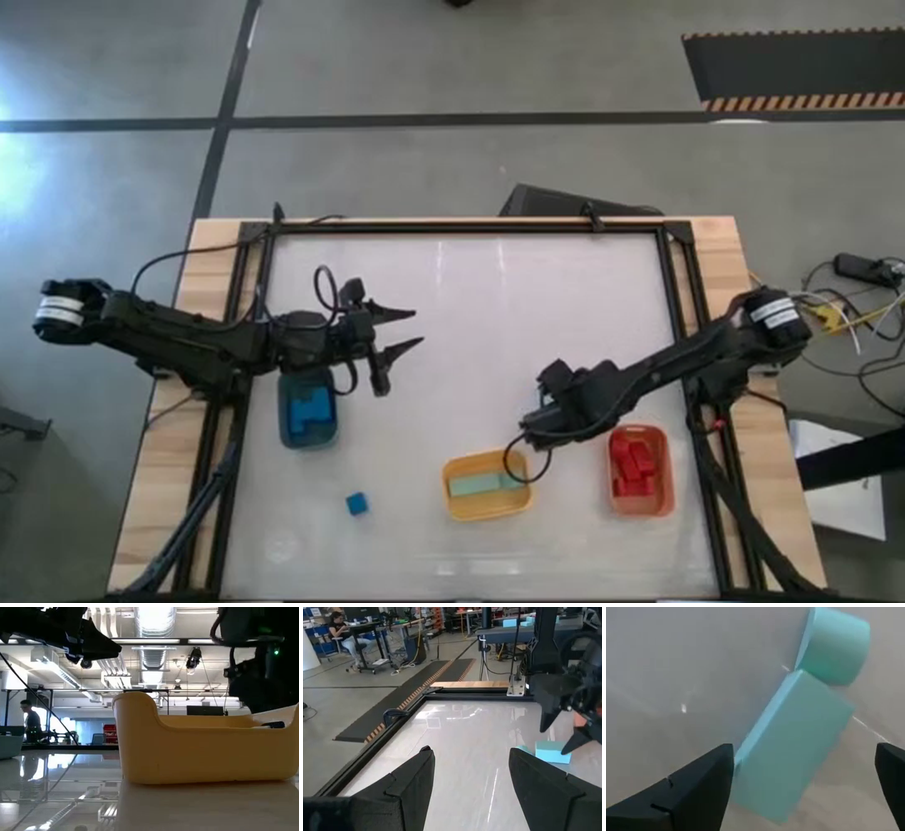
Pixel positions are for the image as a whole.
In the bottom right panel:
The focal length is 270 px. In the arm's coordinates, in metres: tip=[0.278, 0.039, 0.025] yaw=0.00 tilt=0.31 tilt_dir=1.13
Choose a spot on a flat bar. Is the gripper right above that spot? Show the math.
Flat bar: at (788, 751)
Going straight down, the gripper lands at: (803, 747)
Error right in the picture ≈ -0.007 m
Error up in the picture ≈ -0.001 m
Picture right, in the arm's axes = (cos(yaw), sin(yaw)) = (cos(0.00), sin(0.00)) = (1.000, 0.000)
Picture up, in the arm's axes = (-sin(yaw), cos(yaw)) = (0.000, 1.000)
Move = error right × picture right + error up × picture up = -0.007 × (1.000, 0.000) + (-0.001) × (0.000, 1.000) = (-0.007, -0.001) m
New position = tip + move = (0.278, 0.039) + (-0.007, -0.001) = (0.271, 0.038) m
Distance to move = √((-0.007)² + (-0.001)²) = 0.007 m
Lined up (within 0.02 m)? 0.007 < 0.02, so yes
